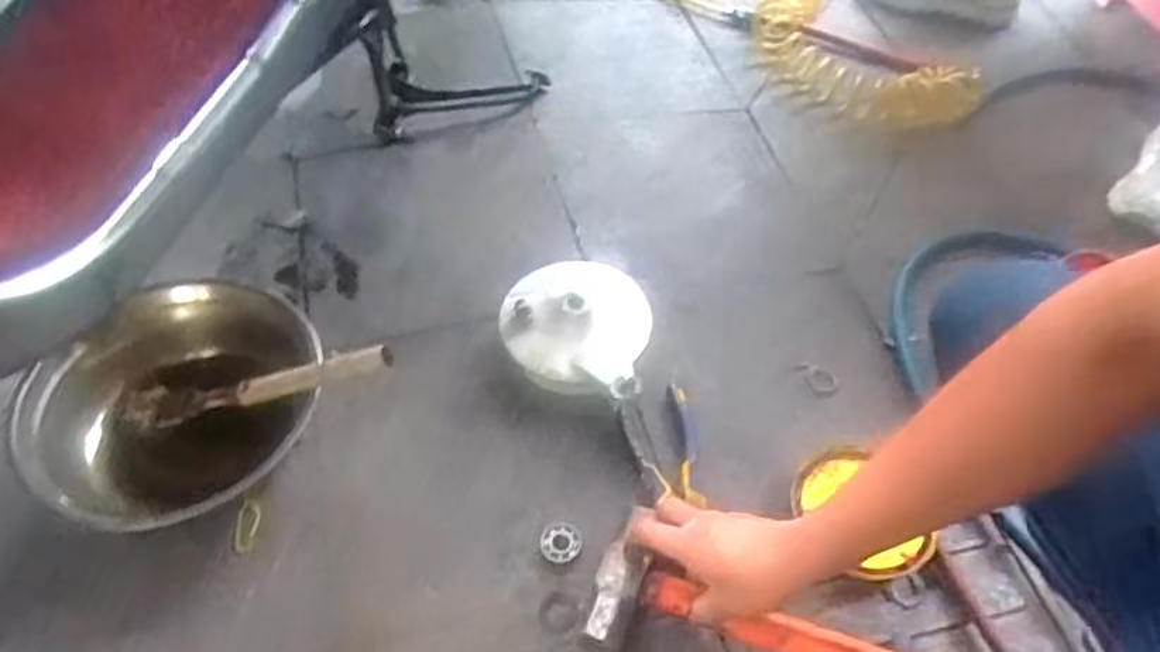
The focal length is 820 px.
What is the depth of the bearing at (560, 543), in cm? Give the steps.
Edge pixels: (538, 543), (582, 543)
Physical span parallel to the image plane: about 3.8 cm
Span in the image = 582 - 538 = 44 px
Distance from the camera = focal length * physical span / span in the image = 820 * 3.8 / 44 = 70.8 cm
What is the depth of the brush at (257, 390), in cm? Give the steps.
Edge pixels: (120, 415), (393, 359)
Physical span parallel to the image plane: about 24.2 cm
Span in the image = sqrt((393 - 120)^2 + (415 - 359)^2) = 279 px
Distance from the camera = focal length * physical span / span in the image = 820 * 24.2 / 279 = 71.1 cm
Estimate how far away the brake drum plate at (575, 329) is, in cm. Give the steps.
Edge pixels: (498, 327), (653, 327)
Physical span parallel to the image plane: about 15.2 cm
Span in the image = 653 - 498 = 155 px
Distance from the camera = focal length * physical span / span in the image = 820 * 15.2 / 155 = 80.4 cm
